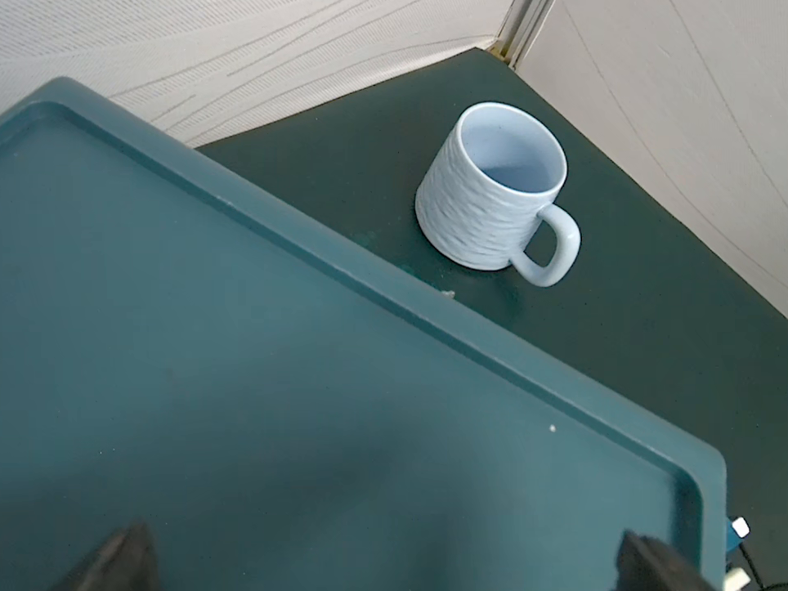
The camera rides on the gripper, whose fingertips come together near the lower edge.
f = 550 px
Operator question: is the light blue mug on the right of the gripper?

Yes

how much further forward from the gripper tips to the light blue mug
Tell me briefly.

I'd say 29.5 centimeters.

